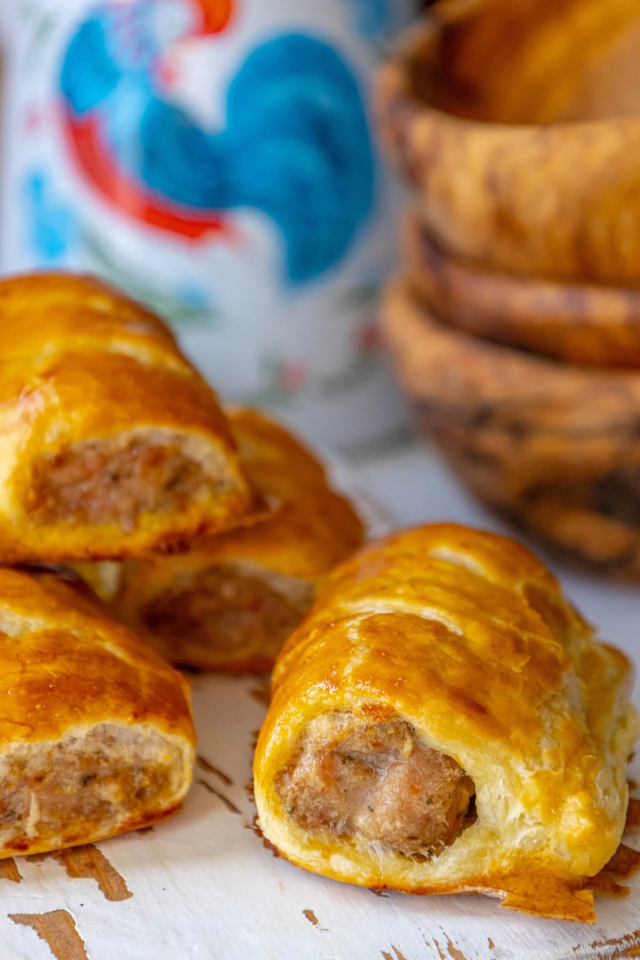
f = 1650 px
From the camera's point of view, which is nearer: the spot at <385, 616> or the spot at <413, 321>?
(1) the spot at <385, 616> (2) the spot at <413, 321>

1

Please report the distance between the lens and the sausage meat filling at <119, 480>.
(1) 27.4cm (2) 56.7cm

1

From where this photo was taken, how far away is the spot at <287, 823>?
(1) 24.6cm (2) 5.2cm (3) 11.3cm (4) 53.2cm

1

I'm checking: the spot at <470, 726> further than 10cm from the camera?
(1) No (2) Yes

2

